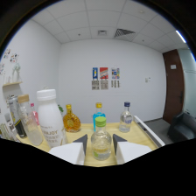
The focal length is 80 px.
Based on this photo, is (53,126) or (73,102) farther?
(73,102)

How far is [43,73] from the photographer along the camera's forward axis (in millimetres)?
1175

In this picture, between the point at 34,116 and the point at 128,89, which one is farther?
the point at 128,89

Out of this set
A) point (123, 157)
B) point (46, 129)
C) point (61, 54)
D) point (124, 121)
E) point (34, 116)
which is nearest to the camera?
point (123, 157)

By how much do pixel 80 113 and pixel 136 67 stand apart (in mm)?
1993

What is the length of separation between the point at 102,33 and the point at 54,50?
4.269ft

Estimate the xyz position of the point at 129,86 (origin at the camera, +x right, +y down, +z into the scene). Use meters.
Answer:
(0.845, -0.305, 1.890)

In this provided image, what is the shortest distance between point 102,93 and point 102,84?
0.24m

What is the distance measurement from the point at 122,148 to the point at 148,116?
8.573ft

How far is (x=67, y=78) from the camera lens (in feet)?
6.04

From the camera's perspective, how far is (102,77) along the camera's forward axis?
185.1 centimetres

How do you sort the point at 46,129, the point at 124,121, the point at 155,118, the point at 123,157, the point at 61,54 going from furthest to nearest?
the point at 155,118 → the point at 61,54 → the point at 124,121 → the point at 46,129 → the point at 123,157

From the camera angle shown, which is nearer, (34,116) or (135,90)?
(34,116)

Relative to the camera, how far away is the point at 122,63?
1782mm

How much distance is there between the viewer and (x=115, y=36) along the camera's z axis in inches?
58.60

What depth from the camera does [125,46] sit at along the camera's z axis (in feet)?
5.54

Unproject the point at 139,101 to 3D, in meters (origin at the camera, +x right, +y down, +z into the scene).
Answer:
(1.184, 0.071, 1.957)

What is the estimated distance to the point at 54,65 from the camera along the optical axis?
1.57 meters

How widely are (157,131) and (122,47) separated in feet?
8.35

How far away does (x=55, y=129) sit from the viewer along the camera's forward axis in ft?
0.37

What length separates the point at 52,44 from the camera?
1.25m

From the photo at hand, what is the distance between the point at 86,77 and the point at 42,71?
3.572 feet

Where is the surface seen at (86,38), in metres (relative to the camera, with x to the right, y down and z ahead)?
(-0.304, -1.677, 1.595)
